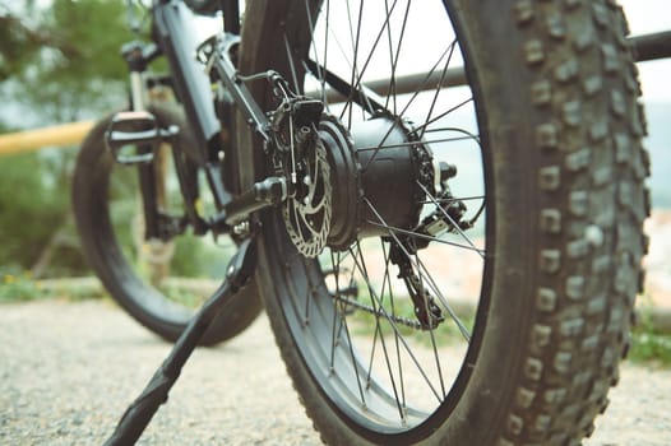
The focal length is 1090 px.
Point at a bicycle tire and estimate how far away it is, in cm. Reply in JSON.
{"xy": [123, 263], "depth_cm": 280.3}
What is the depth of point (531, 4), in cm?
128.9
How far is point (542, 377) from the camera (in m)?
1.306
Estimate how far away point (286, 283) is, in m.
1.890
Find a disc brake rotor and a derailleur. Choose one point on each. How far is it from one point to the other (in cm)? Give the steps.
Disc brake rotor: pixel (310, 204), depth: about 166.6 cm
Derailleur: pixel (415, 284), depth: about 165.5 cm
Difference across the image: about 20.0 cm
Depth difference = 166.6 - 165.5 = 1.1 cm
Straight-line distance = sqrt(difference across the image^2 + depth difference^2) = sqrt(20.0^2 + 1.1^2) = 20.0 cm
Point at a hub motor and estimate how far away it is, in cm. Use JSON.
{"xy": [357, 184], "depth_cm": 158.7}
